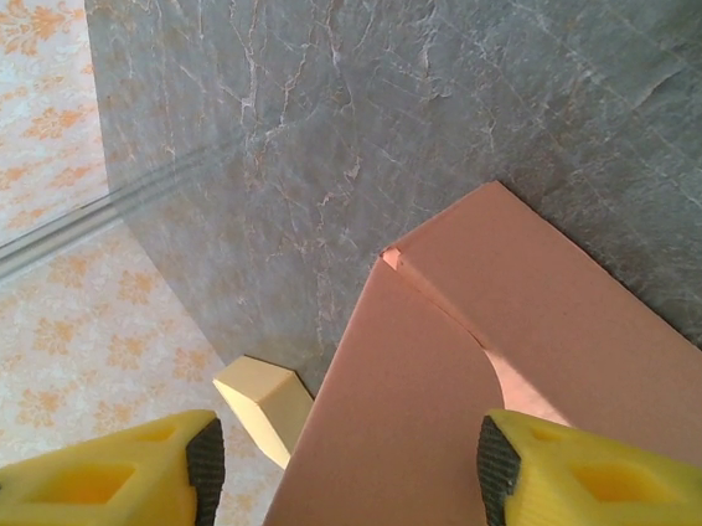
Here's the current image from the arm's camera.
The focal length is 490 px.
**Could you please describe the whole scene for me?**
A yellow two-fingered gripper reaches in from the bottom of the view, close to a pinkish-brown cardboard box. The box and a smaller pale cream block are near a grey, stone-patterned surface with light veins. On the left there is a pale surface with an orange floral pattern, crossed by a grey strip.

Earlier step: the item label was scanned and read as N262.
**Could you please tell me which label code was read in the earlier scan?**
The label code read in the earlier scan was N262.

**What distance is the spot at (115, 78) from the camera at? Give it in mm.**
It's roughly 341mm from the lens.

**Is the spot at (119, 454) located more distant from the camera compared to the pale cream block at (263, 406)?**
Nope

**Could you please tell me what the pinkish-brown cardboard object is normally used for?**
Holding or packaging items.

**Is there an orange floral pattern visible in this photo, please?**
Yes, there is an orange floral pattern on the pale surface at the left.

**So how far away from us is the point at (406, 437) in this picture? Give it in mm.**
98mm, roughly.

